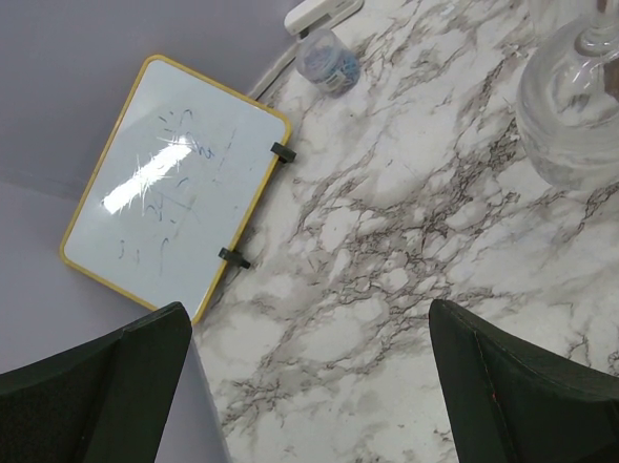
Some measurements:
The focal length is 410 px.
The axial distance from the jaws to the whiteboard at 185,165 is 34.7 cm.
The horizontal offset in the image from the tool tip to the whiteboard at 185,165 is 17.3 cm to the left.
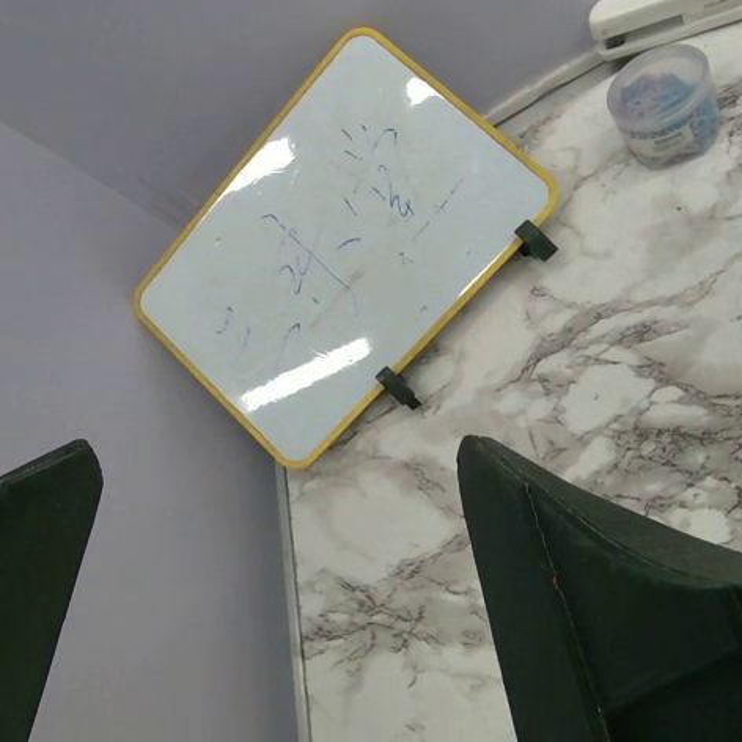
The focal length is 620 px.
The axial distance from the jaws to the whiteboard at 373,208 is 32.2 cm.
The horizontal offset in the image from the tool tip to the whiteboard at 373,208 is 6.1 cm to the right.
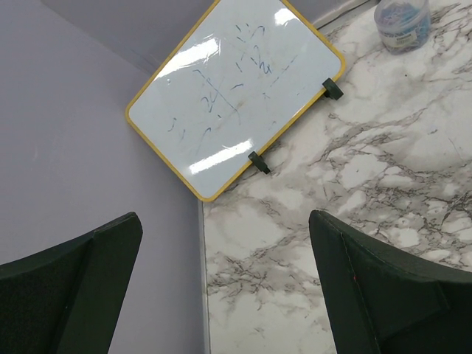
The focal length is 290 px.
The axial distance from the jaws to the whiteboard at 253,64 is 32.5 cm.
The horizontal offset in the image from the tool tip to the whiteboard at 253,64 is 3.2 cm to the right.
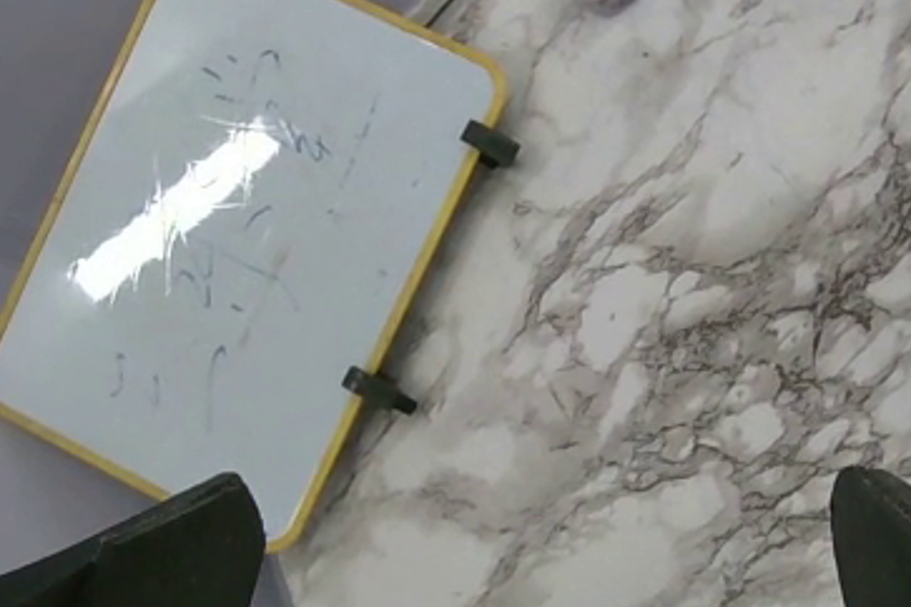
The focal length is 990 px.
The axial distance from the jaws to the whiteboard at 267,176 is 34.9 cm.
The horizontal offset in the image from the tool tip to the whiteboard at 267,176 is 16.9 cm to the left.
